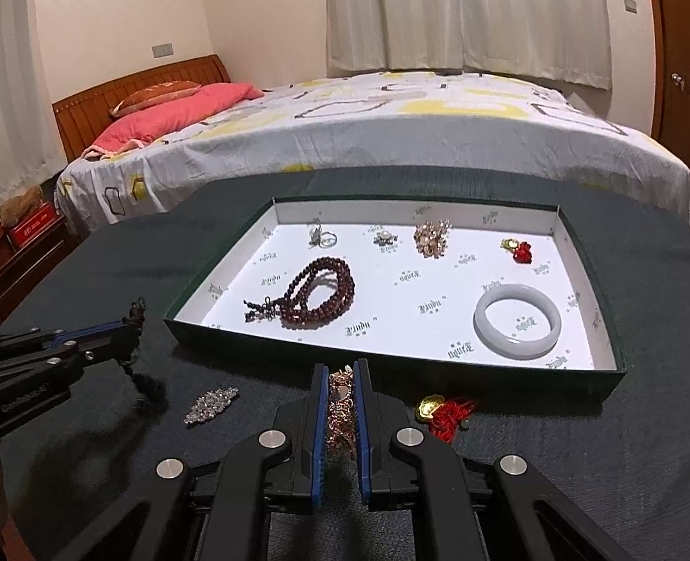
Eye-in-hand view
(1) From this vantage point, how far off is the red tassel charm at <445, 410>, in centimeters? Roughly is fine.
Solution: Around 18 centimeters.
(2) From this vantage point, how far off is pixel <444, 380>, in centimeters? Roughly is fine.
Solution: Around 18 centimeters.
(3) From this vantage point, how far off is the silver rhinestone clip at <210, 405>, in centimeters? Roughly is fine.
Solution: Around 20 centimeters.
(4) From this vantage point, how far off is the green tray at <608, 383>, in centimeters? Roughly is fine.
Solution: Around 14 centimeters.
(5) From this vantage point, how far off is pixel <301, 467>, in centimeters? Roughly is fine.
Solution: Around 7 centimeters.
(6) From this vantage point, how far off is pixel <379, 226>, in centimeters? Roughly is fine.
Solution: Around 36 centimeters.
